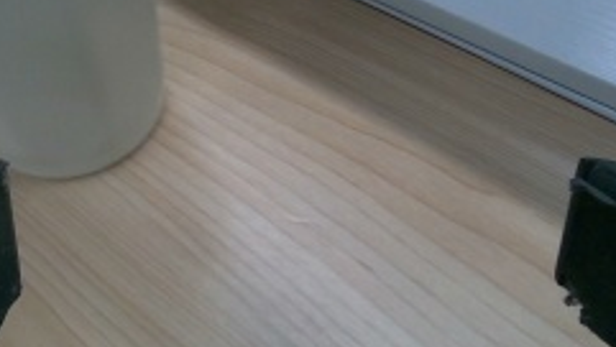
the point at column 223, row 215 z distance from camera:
18 centimeters
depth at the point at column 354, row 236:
18 centimeters
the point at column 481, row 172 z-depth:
20 centimeters
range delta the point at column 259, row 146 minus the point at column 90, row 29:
6 centimeters
